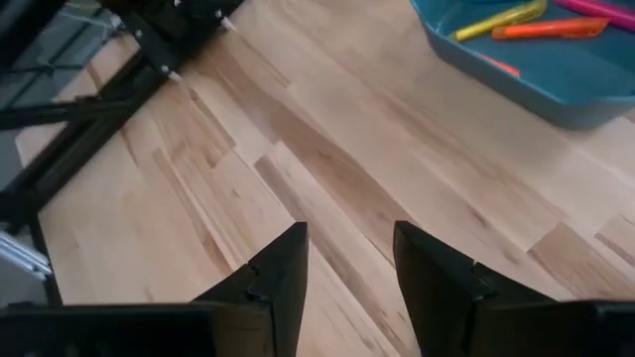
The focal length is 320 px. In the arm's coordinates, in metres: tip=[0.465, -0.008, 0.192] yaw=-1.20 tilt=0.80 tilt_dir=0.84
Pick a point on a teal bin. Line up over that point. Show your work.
Teal bin: at (573, 83)
Going straight down, the gripper lands at: (431, 269)
Error right in the image ≈ 0.135 m
Error up in the image ≈ 0.152 m
Image right, in the arm's axes = (cos(yaw), sin(yaw)) = (cos(-1.20), sin(-1.20)) = (0.362, -0.932)
Image up, in the arm's axes = (-sin(yaw), cos(yaw)) = (0.932, 0.362)
Move = error right · image right + error up · image up = 0.135 · (0.362, -0.932) + 0.152 · (0.932, 0.362) = (0.191, -0.071) m
Target = tip + move = (0.465, -0.008) + (0.191, -0.071) = (0.656, -0.079) m
Length of the move = √(0.191² + (-0.071)²) = 0.204 m
Lined up already (within 0.02 m)? 0.204 ≥ 0.02, so no
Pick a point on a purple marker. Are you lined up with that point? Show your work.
Purple marker: at (618, 15)
Going straight down, the gripper lands at: (431, 269)
Error right in the image ≈ 0.174 m
Error up in the image ≈ 0.203 m
Image right, in the arm's axes = (cos(yaw), sin(yaw)) = (cos(-1.20), sin(-1.20)) = (0.362, -0.932)
Image up, in the arm's axes = (-sin(yaw), cos(yaw)) = (0.932, 0.362)
Move = error right · image right + error up · image up = 0.174 · (0.362, -0.932) + 0.203 · (0.932, 0.362) = (0.252, -0.089) m
Target = tip + move = (0.465, -0.008) + (0.252, -0.089) = (0.717, -0.097) m
Length of the move = √(0.252² + (-0.089)²) = 0.267 m
Lined up (within 0.02 m)? 0.267 ≥ 0.02, so no
